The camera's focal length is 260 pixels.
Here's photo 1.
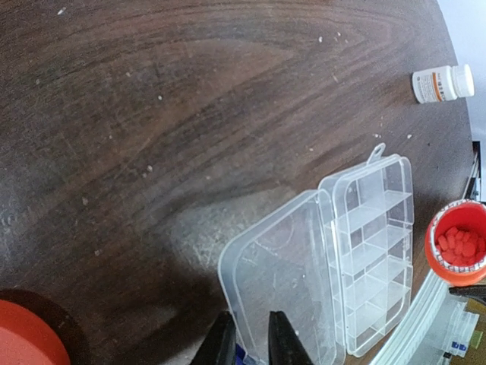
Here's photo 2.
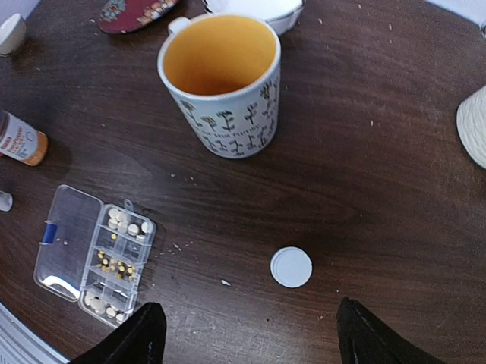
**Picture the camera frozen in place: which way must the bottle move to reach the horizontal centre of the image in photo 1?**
left

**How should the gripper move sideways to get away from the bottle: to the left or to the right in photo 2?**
right

